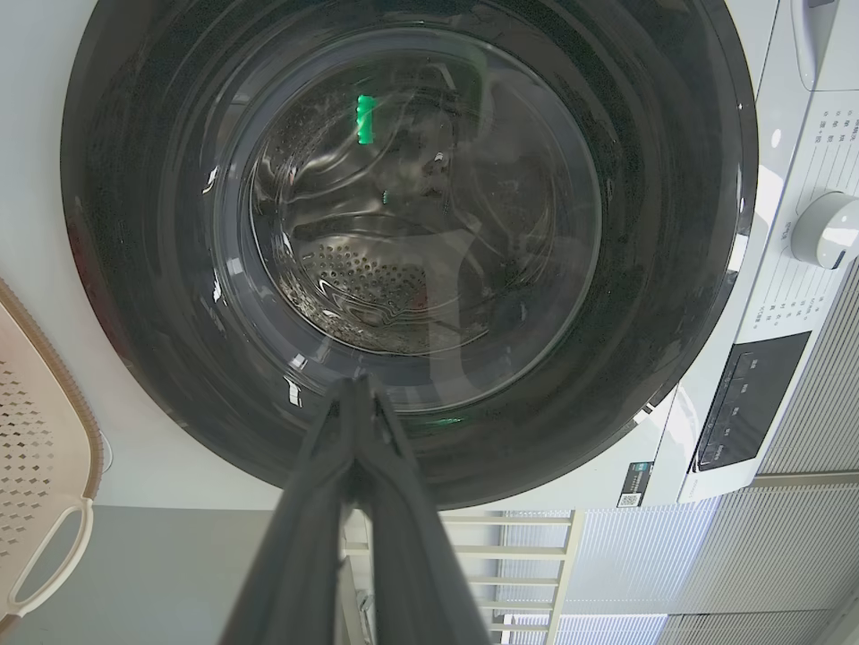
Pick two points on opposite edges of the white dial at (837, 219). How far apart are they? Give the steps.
Actual size: about 5.0 cm
Edges: (822, 267), (846, 194)
Size in pixels = sqrt((846 - 822)^2 + (267 - 194)^2) = 77 px
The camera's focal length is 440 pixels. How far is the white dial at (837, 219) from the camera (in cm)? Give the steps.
Depth = focal length * actual size / size in pixels = 440 * 5.0 / 77 = 28.6 cm
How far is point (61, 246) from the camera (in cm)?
34.6
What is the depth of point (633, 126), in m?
0.260
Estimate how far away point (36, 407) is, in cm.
40.9
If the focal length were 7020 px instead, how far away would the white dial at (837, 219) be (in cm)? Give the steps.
Depth = focal length * actual size / size in pixels = 7020 * 5.0 / 77 = 455.8 cm
